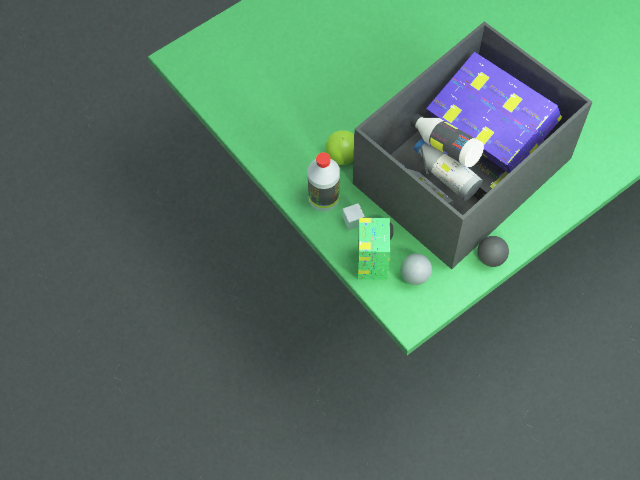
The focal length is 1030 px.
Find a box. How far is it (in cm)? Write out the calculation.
Location: (496, 111)
Edges: (451, 79), (538, 143)
Size in the image = √((538 − 451)² + (143 − 79)²) = 108 px
Real size ≈ 23.9 cm
Distance from the camera = focal length × real size / size in the image = 1030 × 23.9 / 108 = 227.9 cm
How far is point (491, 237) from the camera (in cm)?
218.4
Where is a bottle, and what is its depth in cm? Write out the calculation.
Location: (323, 183)
Edges: (308, 181), (339, 181)
Size in the image = 339 − 308 = 31 px
Real size ≈ 6.6 cm
Distance from the camera = focal length × real size / size in the image = 1030 × 6.6 / 31 = 219.3 cm
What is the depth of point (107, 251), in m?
2.967
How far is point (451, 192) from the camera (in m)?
2.302
